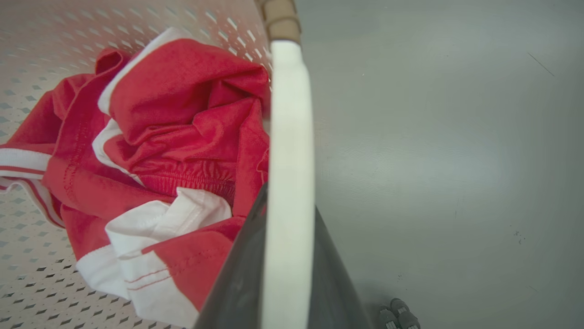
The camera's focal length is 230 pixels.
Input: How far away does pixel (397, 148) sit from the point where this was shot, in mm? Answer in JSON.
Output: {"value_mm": 228}
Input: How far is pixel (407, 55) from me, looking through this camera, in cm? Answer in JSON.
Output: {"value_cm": 22.8}
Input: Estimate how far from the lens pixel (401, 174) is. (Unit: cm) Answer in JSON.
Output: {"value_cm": 22.3}
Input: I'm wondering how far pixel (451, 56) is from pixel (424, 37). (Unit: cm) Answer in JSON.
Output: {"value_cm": 3.4}
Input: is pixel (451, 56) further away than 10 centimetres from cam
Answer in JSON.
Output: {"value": true}
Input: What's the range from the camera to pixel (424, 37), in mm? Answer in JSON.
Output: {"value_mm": 226}
